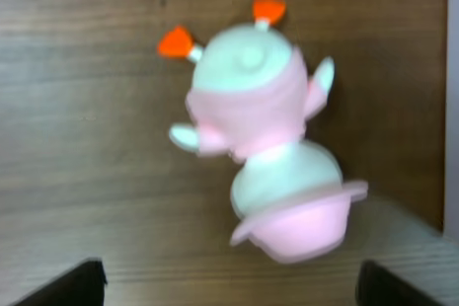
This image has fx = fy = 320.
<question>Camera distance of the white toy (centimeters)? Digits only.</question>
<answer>12.4</answer>
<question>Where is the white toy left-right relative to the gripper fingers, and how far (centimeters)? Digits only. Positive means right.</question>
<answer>0.9</answer>
